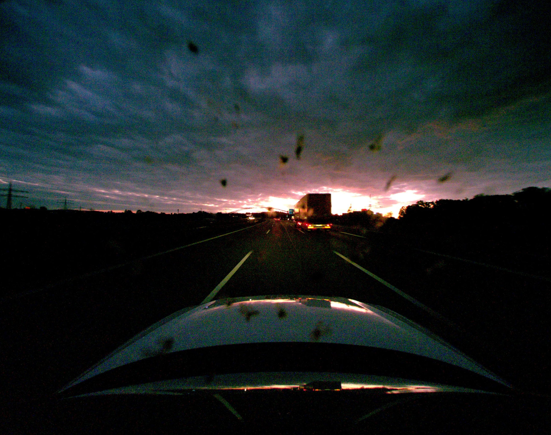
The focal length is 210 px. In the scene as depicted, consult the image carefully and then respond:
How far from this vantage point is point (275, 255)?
8.12m

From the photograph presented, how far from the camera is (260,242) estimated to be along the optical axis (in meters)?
12.4

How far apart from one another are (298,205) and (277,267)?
81.3 feet

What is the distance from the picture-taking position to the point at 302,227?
26.4m

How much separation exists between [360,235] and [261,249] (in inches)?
387

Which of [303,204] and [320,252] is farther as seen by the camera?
[303,204]

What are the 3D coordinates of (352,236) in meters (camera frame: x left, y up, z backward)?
(-5.67, -1.41, -15.10)

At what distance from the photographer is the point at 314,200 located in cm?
2005

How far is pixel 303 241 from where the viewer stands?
513 inches

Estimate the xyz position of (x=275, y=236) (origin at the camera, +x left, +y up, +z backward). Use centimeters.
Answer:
(-1, -151, -1655)

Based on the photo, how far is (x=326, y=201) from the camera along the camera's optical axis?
789 inches

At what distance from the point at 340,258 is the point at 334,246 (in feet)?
10.1

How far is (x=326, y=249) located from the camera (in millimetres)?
9525

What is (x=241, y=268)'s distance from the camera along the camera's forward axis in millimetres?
6162

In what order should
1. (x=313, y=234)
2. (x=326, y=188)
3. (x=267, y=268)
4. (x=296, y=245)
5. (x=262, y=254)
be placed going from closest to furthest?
(x=267, y=268)
(x=262, y=254)
(x=296, y=245)
(x=313, y=234)
(x=326, y=188)

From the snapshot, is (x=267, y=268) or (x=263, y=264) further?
(x=263, y=264)

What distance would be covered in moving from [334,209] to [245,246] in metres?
11.8

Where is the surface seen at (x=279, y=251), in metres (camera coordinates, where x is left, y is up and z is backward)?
(-0.19, -1.49, -9.23)

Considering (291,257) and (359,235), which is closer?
(291,257)

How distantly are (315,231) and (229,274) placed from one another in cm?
1722

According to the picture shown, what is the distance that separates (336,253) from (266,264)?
3.30 metres

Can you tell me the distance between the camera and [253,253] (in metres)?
8.73

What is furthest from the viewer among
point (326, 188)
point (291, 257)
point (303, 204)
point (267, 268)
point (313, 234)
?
point (303, 204)
